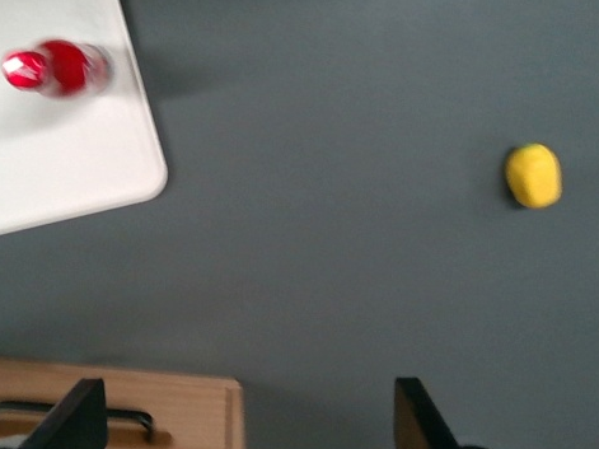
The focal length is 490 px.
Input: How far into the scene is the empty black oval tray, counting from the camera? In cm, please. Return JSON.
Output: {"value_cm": null}
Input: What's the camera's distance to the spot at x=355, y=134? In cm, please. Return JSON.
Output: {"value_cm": 57.2}
